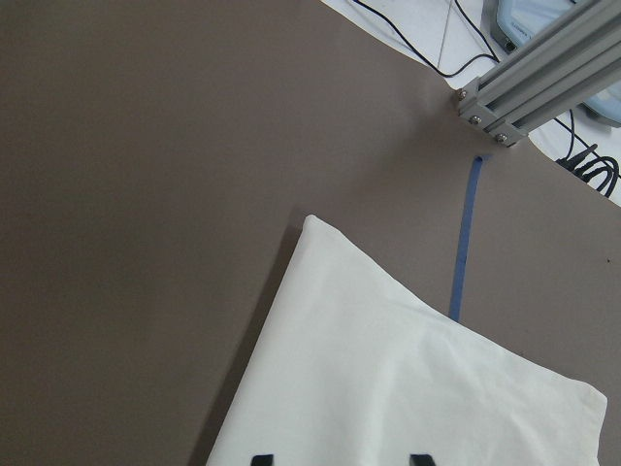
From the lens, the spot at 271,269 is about 0.287 meters away.
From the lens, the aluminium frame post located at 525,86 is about 0.367 meters away.
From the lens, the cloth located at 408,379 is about 0.307 meters away.
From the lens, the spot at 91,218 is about 0.247 meters away.
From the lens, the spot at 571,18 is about 0.324 meters away.
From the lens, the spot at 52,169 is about 0.246 meters away.
